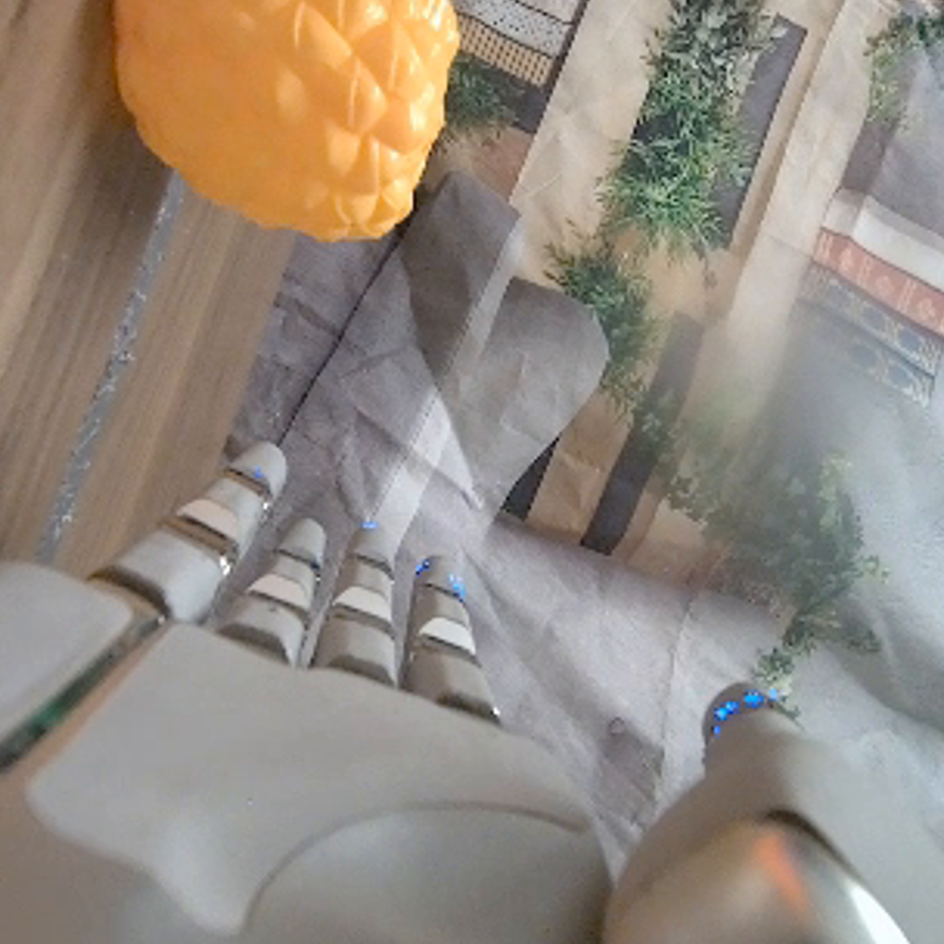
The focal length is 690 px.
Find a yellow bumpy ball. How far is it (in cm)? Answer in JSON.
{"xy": [287, 60], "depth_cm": 17.5}
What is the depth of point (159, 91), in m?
0.19
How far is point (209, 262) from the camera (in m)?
0.34
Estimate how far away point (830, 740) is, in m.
0.58
